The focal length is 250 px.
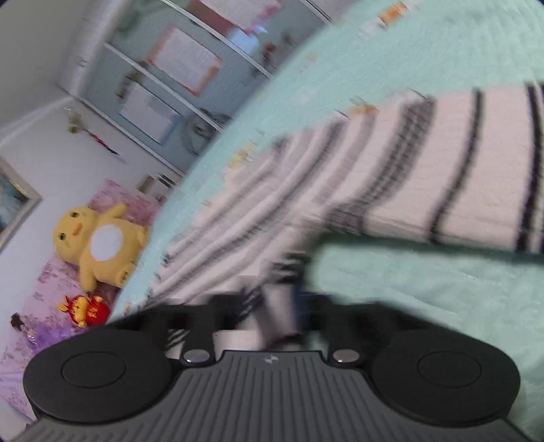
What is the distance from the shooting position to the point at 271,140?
16.93 inches

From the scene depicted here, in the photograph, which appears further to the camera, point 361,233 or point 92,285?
point 92,285

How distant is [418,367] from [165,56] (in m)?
2.450

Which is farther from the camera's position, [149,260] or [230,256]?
[149,260]

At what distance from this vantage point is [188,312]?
8.1cm

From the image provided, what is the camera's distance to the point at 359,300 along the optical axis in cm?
11.8

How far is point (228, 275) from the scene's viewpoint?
0.770 ft

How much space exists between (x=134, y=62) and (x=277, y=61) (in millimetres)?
1325

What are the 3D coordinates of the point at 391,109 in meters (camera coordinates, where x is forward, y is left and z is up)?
(0.173, -0.095, 0.089)

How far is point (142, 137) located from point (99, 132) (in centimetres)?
48.0

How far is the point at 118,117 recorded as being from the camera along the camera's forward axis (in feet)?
6.853

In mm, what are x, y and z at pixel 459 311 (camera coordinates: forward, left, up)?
(74, -72, -35)

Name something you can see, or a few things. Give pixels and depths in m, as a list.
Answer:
- yellow plush duck [99,241]: 1.158 m

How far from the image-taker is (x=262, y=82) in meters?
1.923

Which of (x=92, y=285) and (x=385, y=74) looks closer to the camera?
(x=385, y=74)

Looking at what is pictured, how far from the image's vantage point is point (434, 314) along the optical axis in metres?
0.083

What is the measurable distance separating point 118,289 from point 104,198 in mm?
751

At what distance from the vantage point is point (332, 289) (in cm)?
13.7
